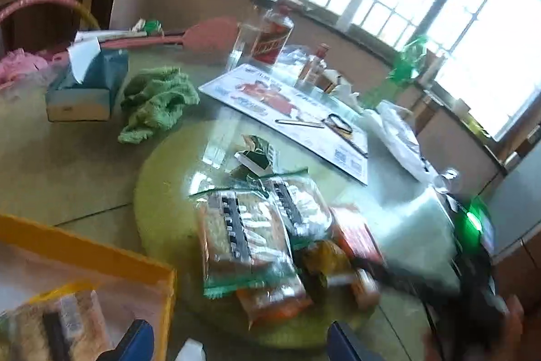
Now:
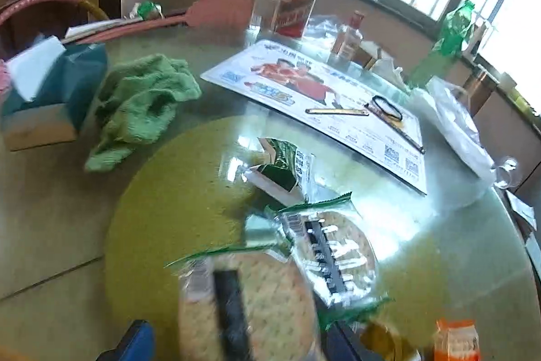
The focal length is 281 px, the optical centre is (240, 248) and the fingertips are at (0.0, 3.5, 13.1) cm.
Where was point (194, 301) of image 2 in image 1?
[211, 213]
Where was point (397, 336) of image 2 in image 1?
[340, 254]
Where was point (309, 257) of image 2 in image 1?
[278, 203]
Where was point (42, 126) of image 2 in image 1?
[83, 104]
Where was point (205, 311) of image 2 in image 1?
[218, 219]
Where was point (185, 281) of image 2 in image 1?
[205, 202]
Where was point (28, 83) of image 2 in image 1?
[79, 68]
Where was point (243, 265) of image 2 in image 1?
[240, 197]
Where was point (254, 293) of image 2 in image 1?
[247, 213]
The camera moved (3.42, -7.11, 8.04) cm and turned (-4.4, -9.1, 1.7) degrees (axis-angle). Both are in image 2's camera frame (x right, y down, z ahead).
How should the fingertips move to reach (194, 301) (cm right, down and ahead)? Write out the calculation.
Same point in image 1: (211, 213)
Lens distortion: small
Corrected for the turn = (211, 213) rotated by (4.4, 9.1, -1.7) degrees = (254, 191)
Parallax in y = 191 − 301 = -110 px
Pixels from centre = 191 − 248 = -57 px
Depth = (focal length × move down − pixels from centre × move ahead) / parallax = (281 × (-7.11) − (-57) × 8.04) / (-110) = (-1997.91 − (-458.28)) / (-110) = -1539.63 / (-110) = 14.0 cm
Right of the camera = (x − centre x) × depth / focal length = (194 − 240) × 14.0 / 281 = -2.3 cm
Down from the camera = (y − centre y) × depth / focal length = (301 − 248) × 14.0 / 281 = 2.6 cm
Offset = (right, down, depth) − fingertips = (-2.3, 2.6, 14.0) − (0.0, 3.5, 13.1) = (-2.3, -0.9, 0.9) cm
Between the fingers? maybe
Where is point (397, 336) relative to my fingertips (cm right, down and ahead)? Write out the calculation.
Same point in image 1: (340, 254)
Lens distortion: too large to triangulate
Depth by eye ≈ 15.8 cm
Right of the camera ≈ 10.4 cm
Down from the camera ≈ 5.8 cm
Offset = (right, down, depth) − fingertips = (10.4, 5.8, 15.8) − (0.0, 3.5, 13.1) = (10.4, 2.3, 2.7) cm
Between the fingers? no
